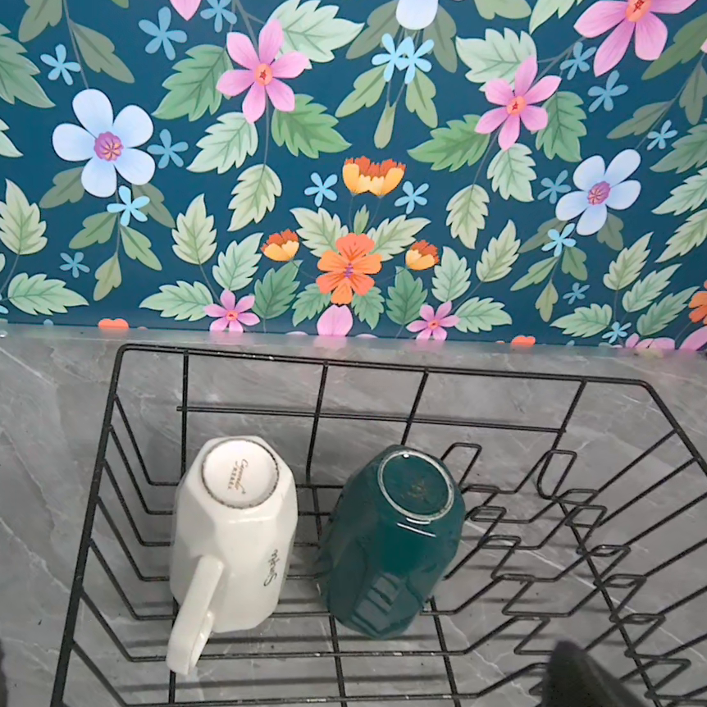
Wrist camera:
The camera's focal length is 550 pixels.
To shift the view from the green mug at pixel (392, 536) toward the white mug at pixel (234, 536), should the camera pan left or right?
left
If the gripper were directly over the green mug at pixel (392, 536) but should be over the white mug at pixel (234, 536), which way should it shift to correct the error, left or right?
left
